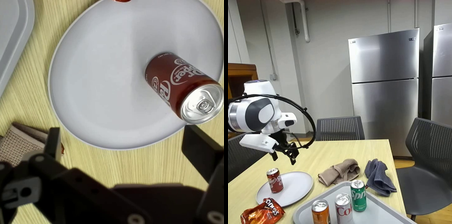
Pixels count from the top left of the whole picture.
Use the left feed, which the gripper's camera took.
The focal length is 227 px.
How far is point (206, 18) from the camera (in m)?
0.302
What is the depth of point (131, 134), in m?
0.411
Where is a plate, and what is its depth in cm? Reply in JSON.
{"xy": [95, 77], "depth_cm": 34.0}
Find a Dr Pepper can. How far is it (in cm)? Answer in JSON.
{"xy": [185, 88], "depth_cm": 25.5}
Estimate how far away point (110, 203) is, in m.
0.076
